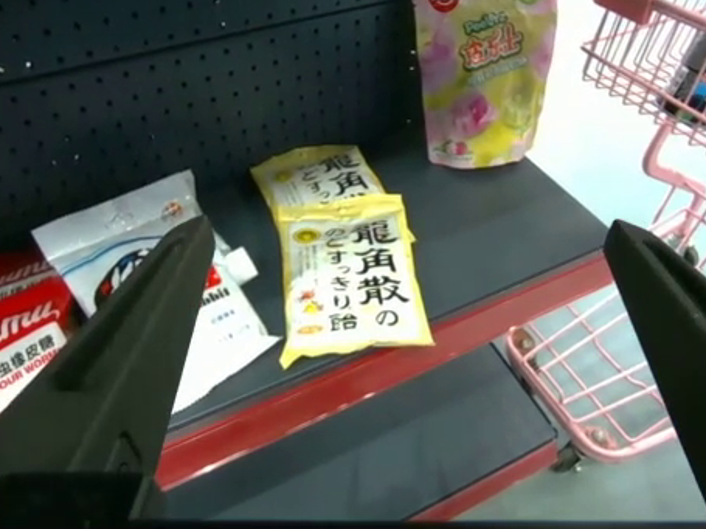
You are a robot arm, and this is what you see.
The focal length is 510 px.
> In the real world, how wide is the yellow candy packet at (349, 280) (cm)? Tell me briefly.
About 12.1 cm across.
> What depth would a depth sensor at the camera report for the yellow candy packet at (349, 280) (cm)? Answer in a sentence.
I'd estimate 47.3 cm.
